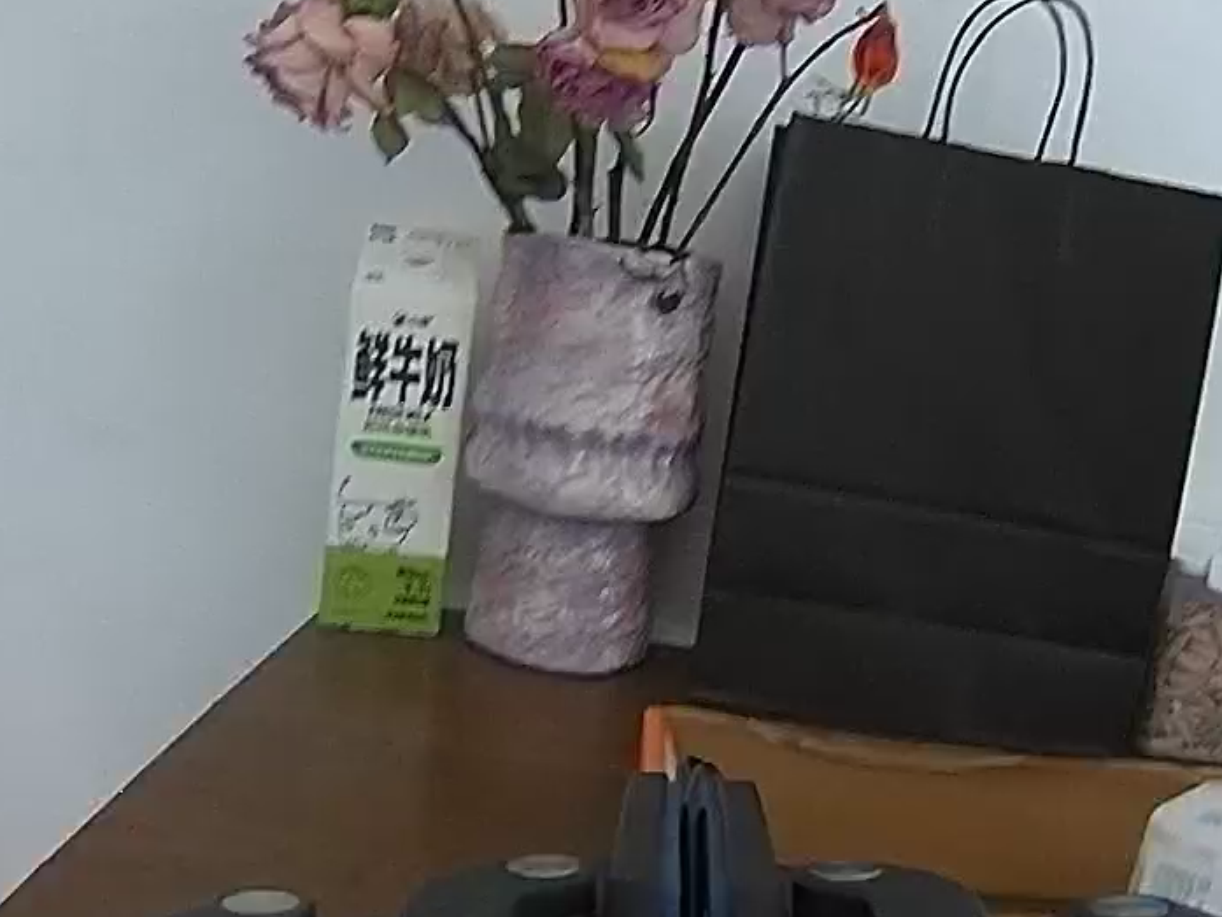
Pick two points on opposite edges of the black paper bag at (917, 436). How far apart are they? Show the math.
Physical span: about 24.8 cm
Endpoints: (735, 406), (1181, 480)
Apparent span = sqrt((1181 - 735)^2 + (480 - 406)^2) = 452 px
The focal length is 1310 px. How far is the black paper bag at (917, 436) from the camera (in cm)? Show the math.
Depth = focal length * physical span / apparent span = 1310 * 24.8 / 452 = 71.9 cm
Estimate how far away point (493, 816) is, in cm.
53.8
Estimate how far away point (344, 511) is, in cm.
72.5
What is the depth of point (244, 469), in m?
0.830
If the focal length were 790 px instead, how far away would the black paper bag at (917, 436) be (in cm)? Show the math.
Depth = focal length * physical span / apparent span = 790 * 24.8 / 452 = 43.3 cm
